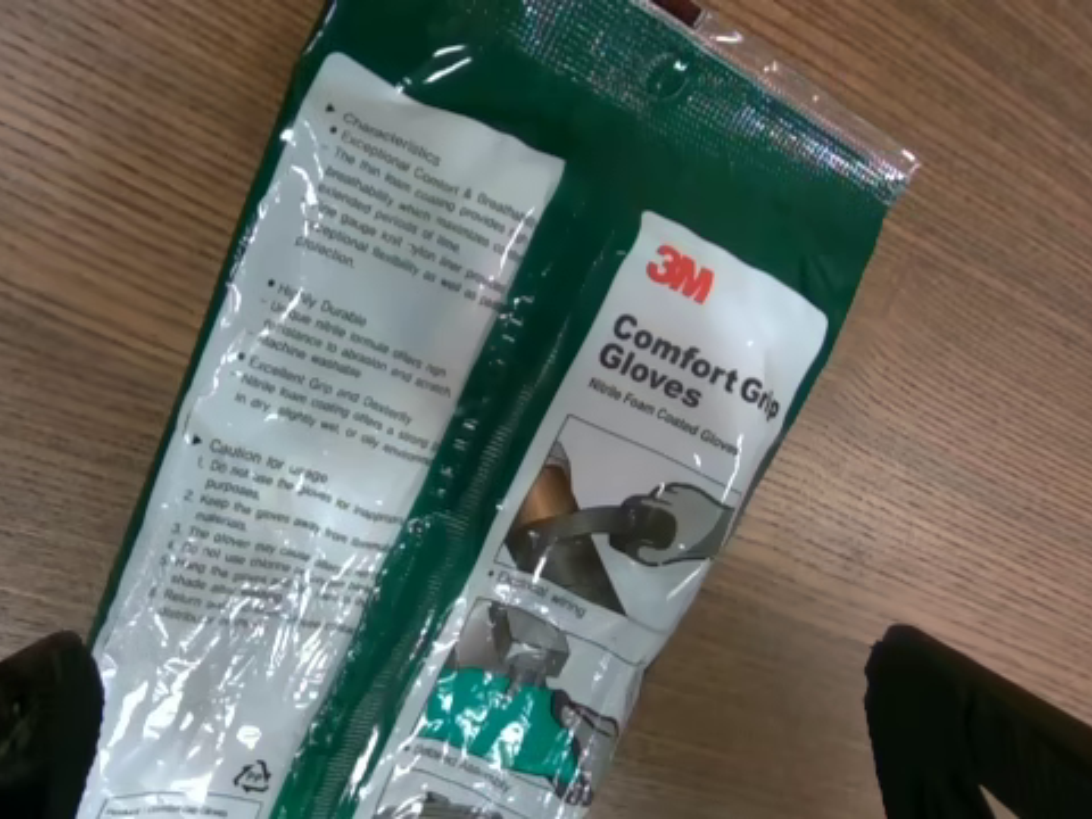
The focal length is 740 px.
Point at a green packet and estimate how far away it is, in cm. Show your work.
Position in the image: (569, 201)
Endpoints: (198, 342), (728, 536)
Apparent span = √((728 - 198)² + (536 - 342)²) = 564 px
Real span ≈ 12.7 cm
Distance from the camera = focal length · real span / apparent span = 740 · 12.7 / 564 = 16.7 cm
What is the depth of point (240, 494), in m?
0.15
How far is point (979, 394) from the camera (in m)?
0.21
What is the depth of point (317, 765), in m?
0.17
